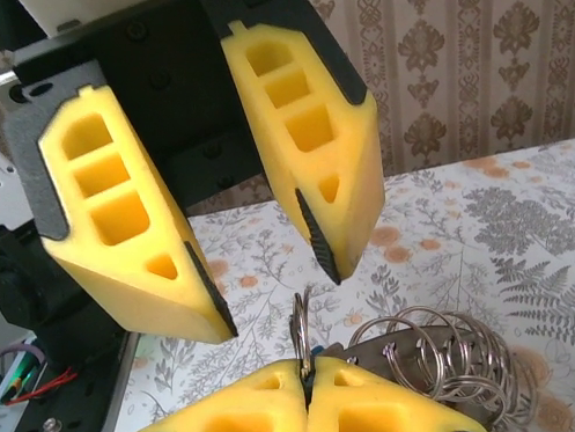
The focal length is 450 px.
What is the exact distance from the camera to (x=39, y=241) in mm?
357

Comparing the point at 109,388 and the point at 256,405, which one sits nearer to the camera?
the point at 256,405

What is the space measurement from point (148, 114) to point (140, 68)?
0.015m

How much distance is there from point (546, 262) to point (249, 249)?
0.323 meters

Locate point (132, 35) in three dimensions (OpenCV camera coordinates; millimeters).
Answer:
(-43, -50, 125)

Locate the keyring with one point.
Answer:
(301,332)

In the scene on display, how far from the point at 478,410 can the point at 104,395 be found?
11.59 inches

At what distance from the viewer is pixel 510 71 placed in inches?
26.44

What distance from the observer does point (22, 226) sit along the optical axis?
0.354 meters

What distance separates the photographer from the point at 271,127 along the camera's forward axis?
10.2 cm

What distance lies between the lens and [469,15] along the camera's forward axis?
0.628 m

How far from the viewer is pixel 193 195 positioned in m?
0.165

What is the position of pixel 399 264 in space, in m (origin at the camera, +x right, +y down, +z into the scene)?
(0.118, 0.051, 0.472)

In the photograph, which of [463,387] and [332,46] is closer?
[332,46]

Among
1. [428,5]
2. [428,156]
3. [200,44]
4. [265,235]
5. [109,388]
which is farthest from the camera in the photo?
[428,156]

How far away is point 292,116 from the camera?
103 millimetres

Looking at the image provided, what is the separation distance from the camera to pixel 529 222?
1.608ft

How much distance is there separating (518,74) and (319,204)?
0.710m
